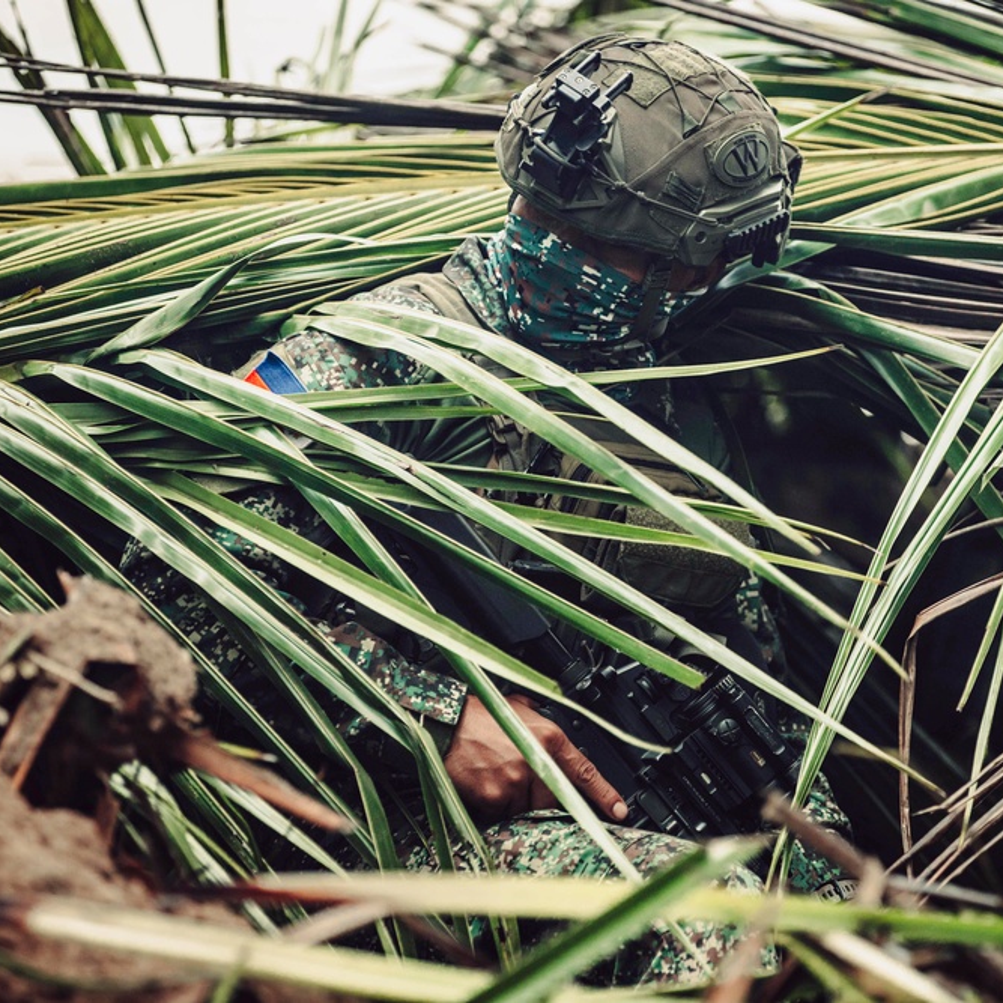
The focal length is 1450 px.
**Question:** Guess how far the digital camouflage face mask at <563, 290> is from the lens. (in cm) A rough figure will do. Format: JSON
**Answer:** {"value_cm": 131}

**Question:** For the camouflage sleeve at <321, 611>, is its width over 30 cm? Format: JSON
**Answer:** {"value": false}

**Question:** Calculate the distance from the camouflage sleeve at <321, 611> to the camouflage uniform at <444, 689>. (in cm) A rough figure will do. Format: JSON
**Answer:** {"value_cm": 12}

